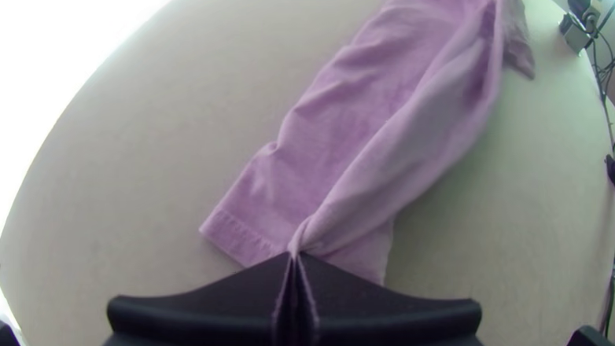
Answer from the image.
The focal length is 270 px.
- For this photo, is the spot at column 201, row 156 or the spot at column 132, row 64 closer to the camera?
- The spot at column 201, row 156
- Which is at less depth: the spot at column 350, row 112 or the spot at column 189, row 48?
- The spot at column 350, row 112
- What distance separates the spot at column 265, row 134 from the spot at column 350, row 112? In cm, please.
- Roughly 7.1 centimeters
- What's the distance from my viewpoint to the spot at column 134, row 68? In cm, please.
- Roughly 25.9 centimeters
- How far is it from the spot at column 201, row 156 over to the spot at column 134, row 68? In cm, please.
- Roughly 17.0 centimeters
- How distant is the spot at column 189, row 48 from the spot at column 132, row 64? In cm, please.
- Roughly 8.0 centimeters
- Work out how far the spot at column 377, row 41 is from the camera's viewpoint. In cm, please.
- Roughly 23.4 centimeters
